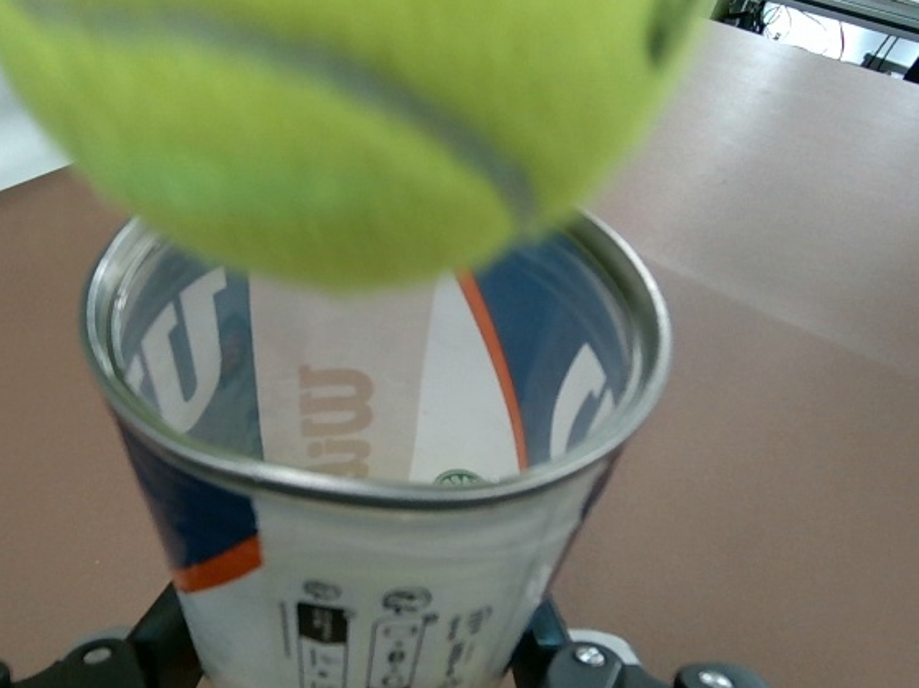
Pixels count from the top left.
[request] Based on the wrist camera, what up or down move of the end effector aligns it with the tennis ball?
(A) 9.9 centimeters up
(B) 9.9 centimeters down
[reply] (A)
